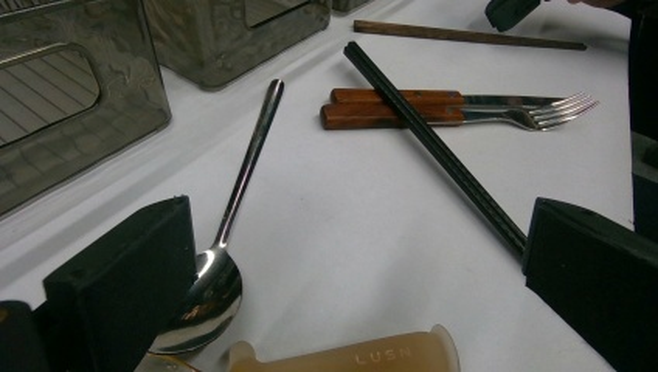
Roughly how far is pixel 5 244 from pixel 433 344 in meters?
0.178

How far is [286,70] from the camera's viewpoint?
0.829 feet

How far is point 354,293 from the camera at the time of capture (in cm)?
14.6

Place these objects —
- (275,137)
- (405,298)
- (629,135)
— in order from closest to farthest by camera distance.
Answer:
(405,298) → (275,137) → (629,135)

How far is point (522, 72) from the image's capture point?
11.96 inches

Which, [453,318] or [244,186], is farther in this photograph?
[244,186]

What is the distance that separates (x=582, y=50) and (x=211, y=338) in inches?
17.11

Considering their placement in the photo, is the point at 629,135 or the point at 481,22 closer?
the point at 629,135

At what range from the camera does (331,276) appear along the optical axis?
15.0 cm

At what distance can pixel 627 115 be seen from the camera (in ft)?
0.904

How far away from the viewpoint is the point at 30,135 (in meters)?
0.138

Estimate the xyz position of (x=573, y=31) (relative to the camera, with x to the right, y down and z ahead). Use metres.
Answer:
(0.281, -0.178, 0.384)

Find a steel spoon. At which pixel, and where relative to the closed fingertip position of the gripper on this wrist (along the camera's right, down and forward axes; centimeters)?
[249,163], offset (-5.4, -2.0, 7.4)

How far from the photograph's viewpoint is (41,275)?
0.439 ft

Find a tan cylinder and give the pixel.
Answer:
[349,358]

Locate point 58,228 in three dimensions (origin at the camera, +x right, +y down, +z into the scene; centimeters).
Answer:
(-12.0, 1.9, 14.8)

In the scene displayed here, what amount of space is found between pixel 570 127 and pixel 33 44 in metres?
0.319

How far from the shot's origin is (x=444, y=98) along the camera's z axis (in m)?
0.238

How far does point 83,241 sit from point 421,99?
210mm
